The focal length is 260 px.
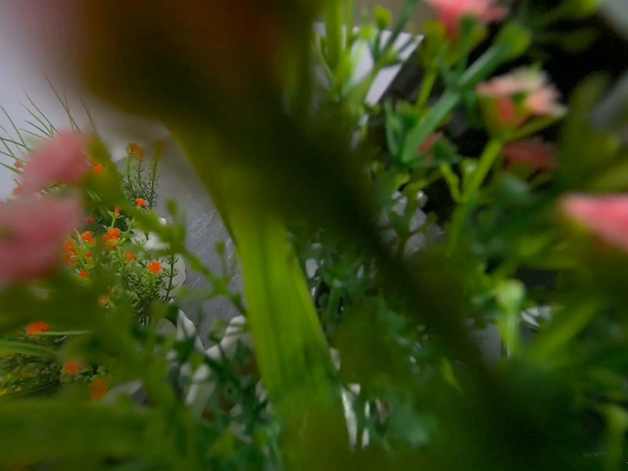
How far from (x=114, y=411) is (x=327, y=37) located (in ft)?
0.27

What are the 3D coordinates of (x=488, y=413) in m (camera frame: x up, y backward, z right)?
(-0.035, -0.057, 0.036)

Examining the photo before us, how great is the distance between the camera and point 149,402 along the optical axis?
0.08 meters

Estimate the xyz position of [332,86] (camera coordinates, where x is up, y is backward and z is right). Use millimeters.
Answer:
(28, -52, 4)

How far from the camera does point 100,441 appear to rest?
5.2 cm

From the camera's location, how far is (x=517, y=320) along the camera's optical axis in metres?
0.04

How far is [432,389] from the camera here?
6.4 cm

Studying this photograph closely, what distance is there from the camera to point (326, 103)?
5.2 centimetres

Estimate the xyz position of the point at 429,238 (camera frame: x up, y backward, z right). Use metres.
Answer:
(0.000, -0.053, 0.023)

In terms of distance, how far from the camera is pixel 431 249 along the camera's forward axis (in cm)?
5.2

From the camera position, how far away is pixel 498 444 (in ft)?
0.20

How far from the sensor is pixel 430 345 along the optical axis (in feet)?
0.20

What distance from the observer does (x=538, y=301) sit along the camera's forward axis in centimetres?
4.1
